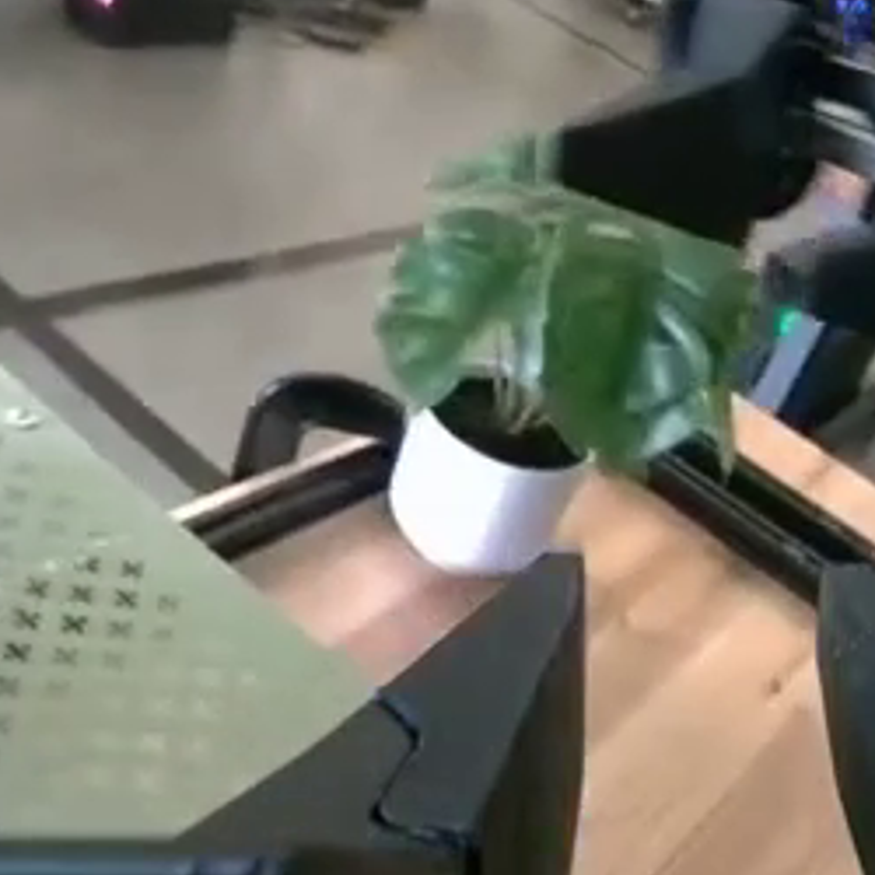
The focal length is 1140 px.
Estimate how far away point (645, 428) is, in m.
0.474
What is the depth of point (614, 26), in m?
5.508
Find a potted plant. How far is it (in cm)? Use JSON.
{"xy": [561, 355], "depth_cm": 46.0}
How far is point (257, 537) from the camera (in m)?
0.556
